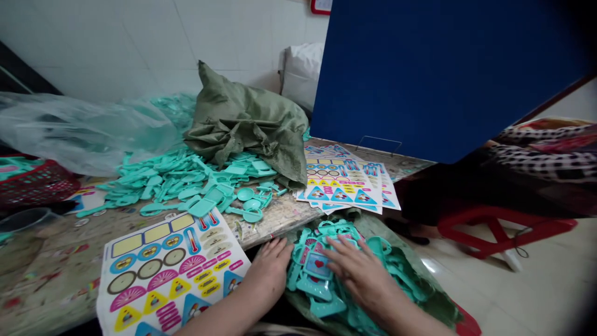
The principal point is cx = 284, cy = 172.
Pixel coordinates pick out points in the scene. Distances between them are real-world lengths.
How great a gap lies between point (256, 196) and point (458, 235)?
49.72 inches

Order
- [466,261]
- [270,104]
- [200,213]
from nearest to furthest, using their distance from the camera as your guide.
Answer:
[200,213]
[270,104]
[466,261]

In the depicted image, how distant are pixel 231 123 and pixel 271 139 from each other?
0.691 feet

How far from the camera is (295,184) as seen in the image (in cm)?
43.7

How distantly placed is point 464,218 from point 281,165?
3.846ft

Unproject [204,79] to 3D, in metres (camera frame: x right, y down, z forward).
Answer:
(-0.364, -0.559, 0.665)

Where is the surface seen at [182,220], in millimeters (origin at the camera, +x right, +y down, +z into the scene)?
(-242, 150, 343)

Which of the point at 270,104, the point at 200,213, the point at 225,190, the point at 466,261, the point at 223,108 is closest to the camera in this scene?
the point at 200,213

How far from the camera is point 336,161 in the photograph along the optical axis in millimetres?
561

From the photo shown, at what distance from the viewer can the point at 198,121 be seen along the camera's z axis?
1.892ft

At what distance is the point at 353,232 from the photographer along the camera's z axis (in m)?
0.359

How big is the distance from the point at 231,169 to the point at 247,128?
0.758ft

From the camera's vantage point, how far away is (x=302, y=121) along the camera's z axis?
75.7 centimetres

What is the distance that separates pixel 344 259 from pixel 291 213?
0.170m

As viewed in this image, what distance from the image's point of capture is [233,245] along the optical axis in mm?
299

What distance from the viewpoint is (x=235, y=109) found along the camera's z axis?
2.121 feet

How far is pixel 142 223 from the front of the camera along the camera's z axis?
338 mm

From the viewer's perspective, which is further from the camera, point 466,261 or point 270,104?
point 466,261

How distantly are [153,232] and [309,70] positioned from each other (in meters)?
1.079

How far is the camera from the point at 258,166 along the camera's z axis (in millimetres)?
461

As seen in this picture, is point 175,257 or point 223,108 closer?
point 175,257

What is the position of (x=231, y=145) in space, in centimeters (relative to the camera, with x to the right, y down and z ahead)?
(-16.1, -10.6, 43.8)

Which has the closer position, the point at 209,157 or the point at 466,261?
the point at 209,157
